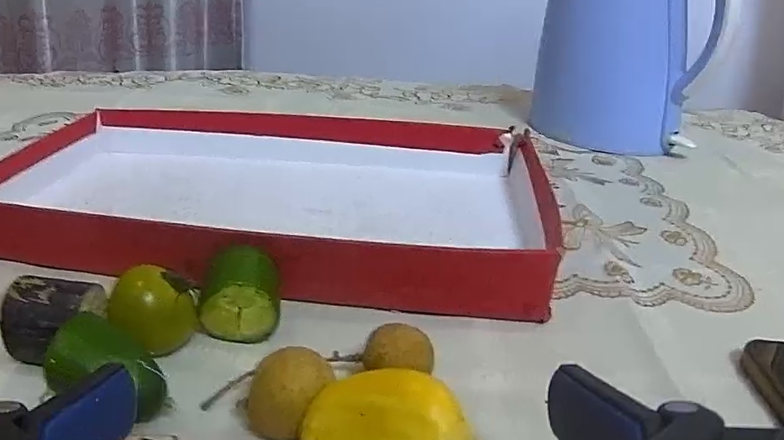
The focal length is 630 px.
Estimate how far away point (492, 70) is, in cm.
125.6
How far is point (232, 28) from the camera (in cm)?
150.5
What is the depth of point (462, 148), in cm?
43.2
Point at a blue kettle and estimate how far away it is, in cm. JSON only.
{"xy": [614, 72], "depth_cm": 51.3}
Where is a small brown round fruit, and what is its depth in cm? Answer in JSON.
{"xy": [287, 379], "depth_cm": 19.1}
